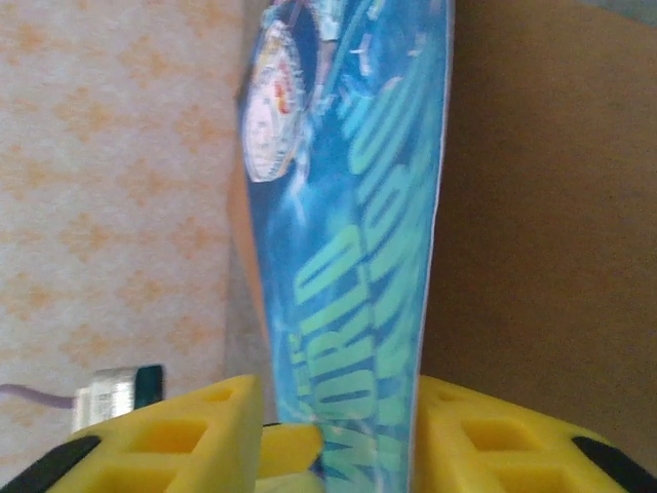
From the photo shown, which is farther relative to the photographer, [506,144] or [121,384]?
[121,384]

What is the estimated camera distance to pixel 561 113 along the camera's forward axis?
4.86 inches

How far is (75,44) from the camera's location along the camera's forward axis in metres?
0.44

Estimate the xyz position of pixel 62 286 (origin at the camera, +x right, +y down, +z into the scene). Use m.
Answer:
(-0.329, 0.052, 0.484)

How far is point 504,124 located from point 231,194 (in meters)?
0.37

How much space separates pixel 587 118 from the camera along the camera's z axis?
0.12 meters

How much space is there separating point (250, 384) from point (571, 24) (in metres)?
0.14

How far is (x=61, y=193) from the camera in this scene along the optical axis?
463 millimetres

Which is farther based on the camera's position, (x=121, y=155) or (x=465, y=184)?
(x=121, y=155)

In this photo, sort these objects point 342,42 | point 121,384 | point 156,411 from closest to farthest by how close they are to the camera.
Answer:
point 156,411 → point 121,384 → point 342,42

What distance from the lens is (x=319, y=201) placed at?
0.866 feet

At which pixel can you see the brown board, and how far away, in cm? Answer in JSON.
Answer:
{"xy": [544, 205], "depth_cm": 12.8}

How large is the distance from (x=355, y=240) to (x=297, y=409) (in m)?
0.15

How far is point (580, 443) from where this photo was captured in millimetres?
62

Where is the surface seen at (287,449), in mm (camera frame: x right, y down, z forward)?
(-30, 136, 264)

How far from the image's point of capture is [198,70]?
502mm

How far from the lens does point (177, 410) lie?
73 mm

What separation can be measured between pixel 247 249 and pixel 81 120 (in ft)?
0.83
